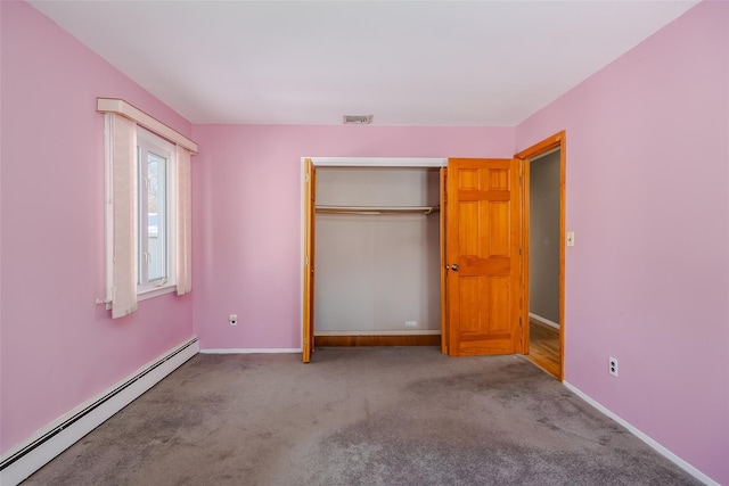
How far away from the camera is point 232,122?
3643 millimetres

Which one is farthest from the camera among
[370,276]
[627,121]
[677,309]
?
[370,276]

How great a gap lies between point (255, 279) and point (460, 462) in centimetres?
268

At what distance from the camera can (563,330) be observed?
2.90 m

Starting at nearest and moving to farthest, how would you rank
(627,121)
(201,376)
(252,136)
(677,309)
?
(677,309) → (627,121) → (201,376) → (252,136)

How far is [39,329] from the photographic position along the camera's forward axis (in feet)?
6.12

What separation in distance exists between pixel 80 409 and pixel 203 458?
3.03ft

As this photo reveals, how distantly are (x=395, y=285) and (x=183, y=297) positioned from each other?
2451 mm

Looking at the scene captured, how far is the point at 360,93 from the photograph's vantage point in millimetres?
2896

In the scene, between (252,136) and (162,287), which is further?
(252,136)

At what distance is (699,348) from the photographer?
5.83 feet

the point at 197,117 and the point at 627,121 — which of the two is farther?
the point at 197,117

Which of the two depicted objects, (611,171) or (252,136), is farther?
(252,136)

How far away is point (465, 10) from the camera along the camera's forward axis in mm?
1835

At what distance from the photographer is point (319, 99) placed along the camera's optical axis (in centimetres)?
301

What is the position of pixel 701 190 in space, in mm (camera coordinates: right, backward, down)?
(1797, -1773, -280)

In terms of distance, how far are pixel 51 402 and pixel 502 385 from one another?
3.17 meters

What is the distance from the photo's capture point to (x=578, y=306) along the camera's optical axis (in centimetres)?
273

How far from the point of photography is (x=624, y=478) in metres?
1.76

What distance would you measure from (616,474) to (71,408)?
3.21 metres

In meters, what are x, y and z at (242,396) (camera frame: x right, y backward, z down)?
(-0.98, -2.67, 1.23)

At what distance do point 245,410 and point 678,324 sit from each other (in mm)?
2836

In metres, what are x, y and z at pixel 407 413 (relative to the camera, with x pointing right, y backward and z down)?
(0.31, -2.40, 1.23)
